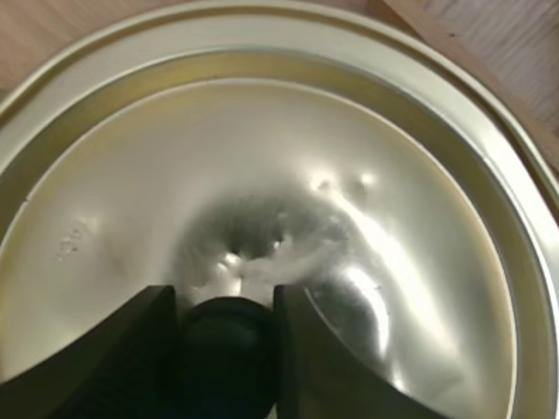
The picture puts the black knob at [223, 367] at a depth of 4.7 inches.
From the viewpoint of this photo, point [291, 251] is 5.6 inches away.
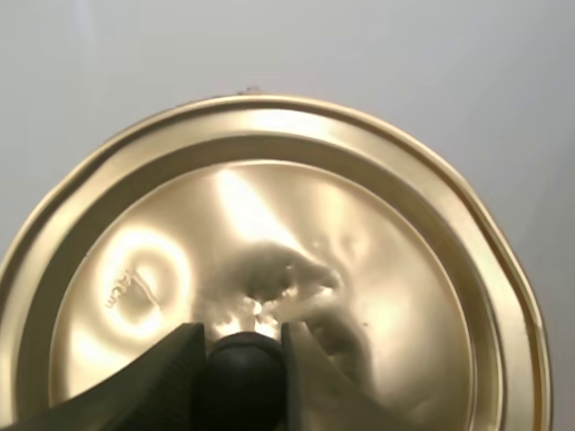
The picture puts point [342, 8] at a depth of 15.3 inches.
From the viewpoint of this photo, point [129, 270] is 5.7 inches away.
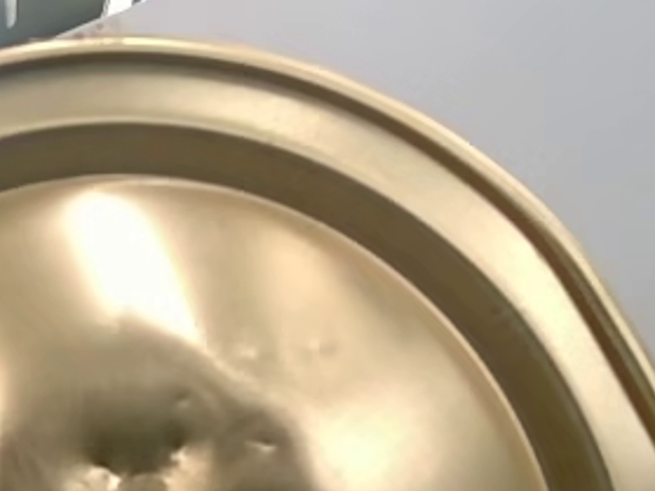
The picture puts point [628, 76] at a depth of 18.6 inches.
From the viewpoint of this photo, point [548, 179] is 18.0 inches away.
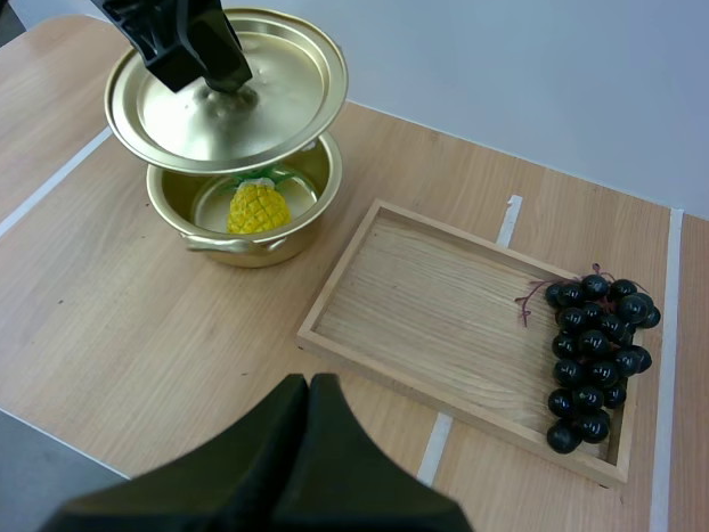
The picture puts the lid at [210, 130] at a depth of 12.2 inches.
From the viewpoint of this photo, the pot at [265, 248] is 13.9 inches away.
